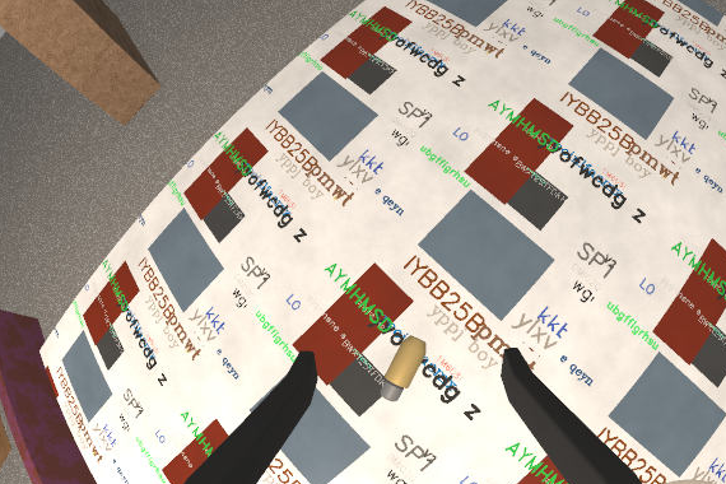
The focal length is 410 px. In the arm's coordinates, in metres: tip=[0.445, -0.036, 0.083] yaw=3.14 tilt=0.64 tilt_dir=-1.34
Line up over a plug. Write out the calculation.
Plug: at (403, 367)
Where the gripper would land, going straight down: (440, 359)
Error right in the image ≈ -0.024 m
Error up in the image ≈ -0.004 m
Image right, in the arm's axes = (cos(yaw), sin(yaw)) = (cos(3.14), sin(3.14)) = (-1.000, 0.002)
Image up, in the arm's axes = (-sin(yaw), cos(yaw)) = (-0.002, -1.000)
Move = error right × image right + error up × image up = -0.024 × (-1.000, 0.002) + (-0.004) × (-0.002, -1.000) = (0.024, 0.004) m
Target = tip + move = (0.445, -0.036) + (0.024, 0.004) = (0.469, -0.032) m
Length of the move = √(0.024² + 0.004²) = 0.024 m
Lined up before moving (within 0.02 m)? 0.024 ≥ 0.02, so no
